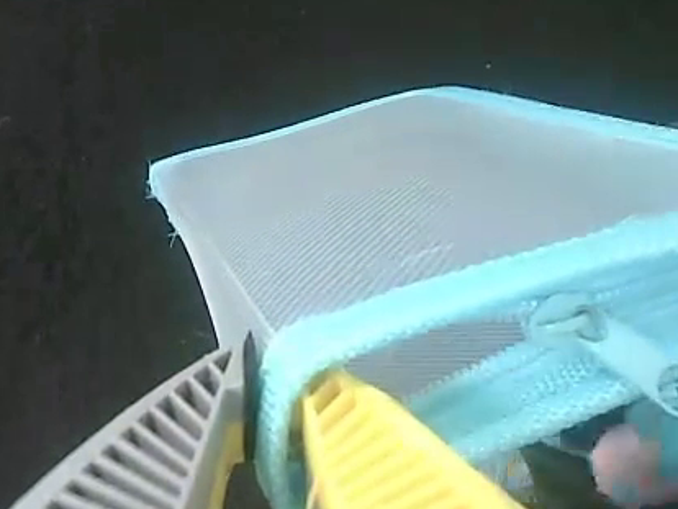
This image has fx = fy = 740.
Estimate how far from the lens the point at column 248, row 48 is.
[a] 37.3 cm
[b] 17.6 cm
a
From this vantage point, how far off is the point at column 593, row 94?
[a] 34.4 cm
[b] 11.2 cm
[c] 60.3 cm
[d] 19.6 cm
a
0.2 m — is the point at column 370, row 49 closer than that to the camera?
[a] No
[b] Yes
a
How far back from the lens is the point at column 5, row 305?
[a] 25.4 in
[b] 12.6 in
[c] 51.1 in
b
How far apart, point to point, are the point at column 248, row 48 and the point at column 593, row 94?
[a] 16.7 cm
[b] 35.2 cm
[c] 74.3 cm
a
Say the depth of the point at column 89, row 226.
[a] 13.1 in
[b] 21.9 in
a
